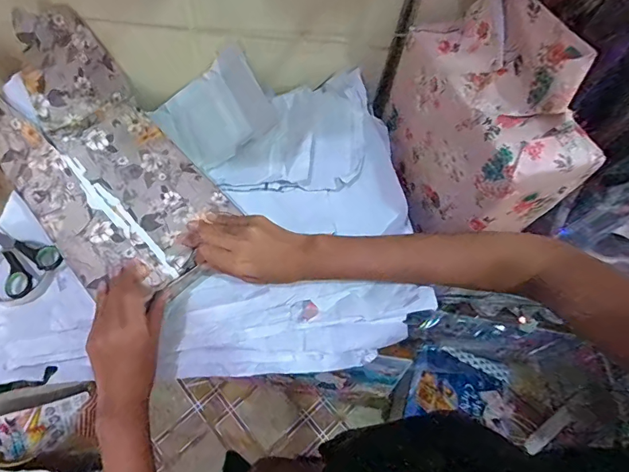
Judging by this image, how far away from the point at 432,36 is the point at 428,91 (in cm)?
5.6

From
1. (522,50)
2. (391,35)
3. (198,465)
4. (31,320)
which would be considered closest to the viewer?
(522,50)

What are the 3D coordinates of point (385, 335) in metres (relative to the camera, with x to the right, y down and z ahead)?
(0.074, 0.108, 0.480)

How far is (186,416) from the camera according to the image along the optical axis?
1.295m

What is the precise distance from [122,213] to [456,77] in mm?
384

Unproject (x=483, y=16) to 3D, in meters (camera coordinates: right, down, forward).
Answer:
(0.159, -0.211, 0.427)

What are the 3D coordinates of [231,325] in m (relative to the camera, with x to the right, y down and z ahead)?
(-0.098, 0.103, 0.489)

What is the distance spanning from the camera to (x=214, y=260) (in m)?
0.444

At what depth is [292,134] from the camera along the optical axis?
0.563 meters

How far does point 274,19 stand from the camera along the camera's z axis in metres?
0.510

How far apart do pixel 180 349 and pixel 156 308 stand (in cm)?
5.9

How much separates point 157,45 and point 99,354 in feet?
1.280

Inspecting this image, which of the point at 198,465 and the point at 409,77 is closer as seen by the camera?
the point at 409,77

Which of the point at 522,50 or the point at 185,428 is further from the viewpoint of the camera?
the point at 185,428

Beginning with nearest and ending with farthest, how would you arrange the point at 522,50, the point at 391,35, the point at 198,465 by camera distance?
the point at 522,50
the point at 391,35
the point at 198,465

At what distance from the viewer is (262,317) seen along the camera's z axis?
0.494m

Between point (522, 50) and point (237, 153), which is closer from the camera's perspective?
point (522, 50)

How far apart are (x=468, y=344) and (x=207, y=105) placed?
1.171m

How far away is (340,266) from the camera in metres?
0.468

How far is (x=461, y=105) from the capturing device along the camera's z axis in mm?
425

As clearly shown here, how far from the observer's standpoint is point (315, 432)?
135.4cm

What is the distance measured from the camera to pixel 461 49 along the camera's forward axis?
1.459ft

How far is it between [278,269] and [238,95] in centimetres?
25.7
